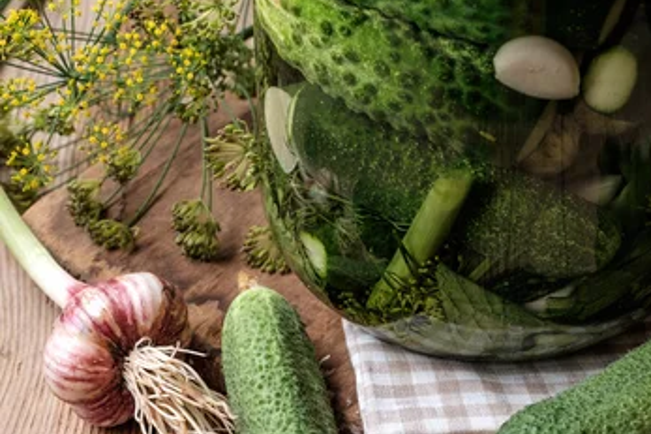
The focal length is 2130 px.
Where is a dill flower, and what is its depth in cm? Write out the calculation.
Position in the image: (233, 156)
Opposite edges: (227, 124), (241, 190)
Size in pixels = √((241 − 227)² + (190 − 124)²) = 67 px
Actual size ≈ 2.5 cm
Distance from the camera = focal length × actual size ÷ size in pixels = 2130 × 2.5 ÷ 67 = 79.5 cm
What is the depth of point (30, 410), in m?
0.74
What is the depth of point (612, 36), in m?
0.62
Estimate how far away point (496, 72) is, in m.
0.62
